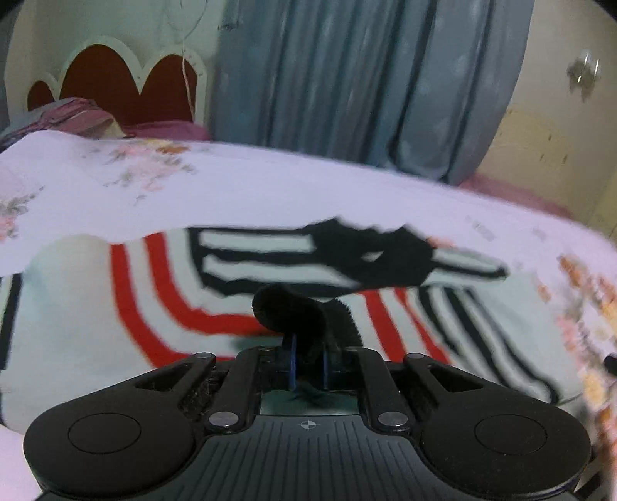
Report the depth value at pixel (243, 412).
The camera is 6.2 centimetres from pixel (243, 412).

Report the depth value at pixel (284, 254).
The camera is 26.9 centimetres from pixel (284, 254).

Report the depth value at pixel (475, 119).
The camera is 119.4 centimetres from pixel (475, 119).

